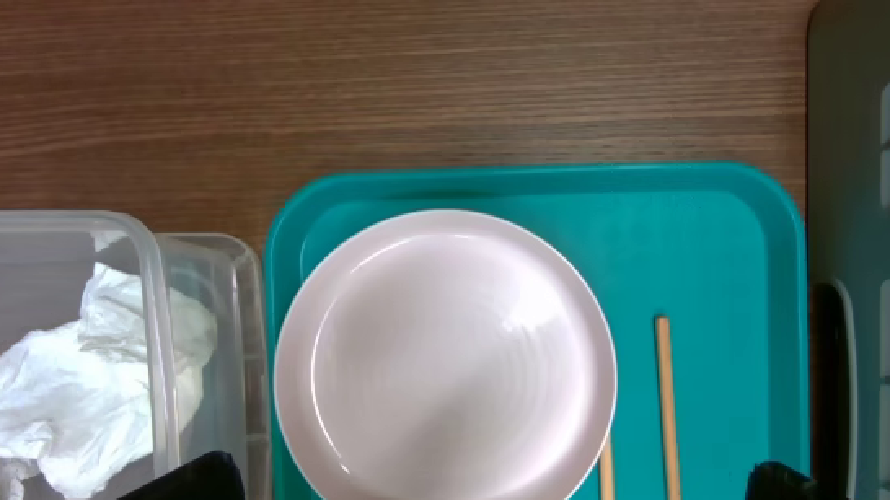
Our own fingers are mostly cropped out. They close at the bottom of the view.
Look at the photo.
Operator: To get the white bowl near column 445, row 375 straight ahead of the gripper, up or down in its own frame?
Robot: down
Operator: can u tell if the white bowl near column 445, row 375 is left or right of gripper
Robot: left
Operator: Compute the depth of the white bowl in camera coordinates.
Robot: about 30.5 centimetres
